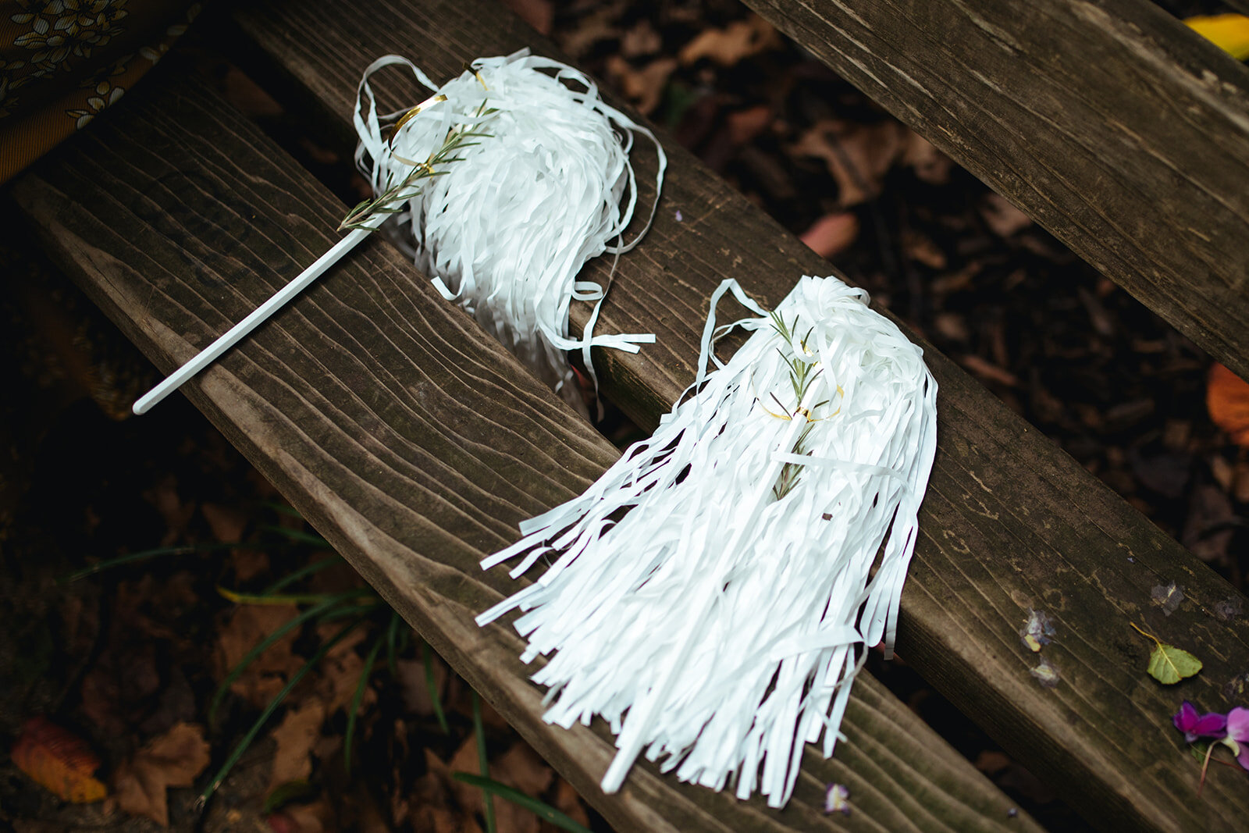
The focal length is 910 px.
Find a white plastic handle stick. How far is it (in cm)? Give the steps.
Location: (254, 318)
Edges: (136, 411), (384, 214)
Size in pixels = √((384 - 136)² + (411 - 214)²) = 317 px
Physical size ≈ 16.1 cm
Distance from the camera = focal length · physical size / size in pixels = 910 · 16.1 / 317 = 46.2 cm
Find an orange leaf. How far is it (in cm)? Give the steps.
Location: (58, 761)
Edges: (22, 730), (103, 797)
Size in pixels = √((103 - 22)² + (797 - 730)²) = 105 px
Physical size ≈ 7.0 cm
Distance from the camera = focal length · physical size / size in pixels = 910 · 7.0 / 105 = 60.7 cm
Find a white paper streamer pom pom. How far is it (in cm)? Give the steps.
Location: (740, 547)
Edges: (605, 787), (878, 315)
Size in pixels = √((878 - 605)² + (787 - 315)²) = 545 px
Physical size ≈ 25.5 cm
Distance from the camera = focal length · physical size / size in pixels = 910 · 25.5 / 545 = 42.6 cm
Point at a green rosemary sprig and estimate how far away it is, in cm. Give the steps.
Location: (801, 391)
Edges: (791, 491), (796, 316)
Size in pixels = √((796 - 791)² + (491 - 316)²) = 175 px
Physical size ≈ 8.6 cm
Distance from the camera = focal length · physical size / size in pixels = 910 · 8.6 / 175 = 44.7 cm
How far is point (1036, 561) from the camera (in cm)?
43.8
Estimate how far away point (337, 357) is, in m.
0.463
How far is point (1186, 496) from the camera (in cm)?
72.6
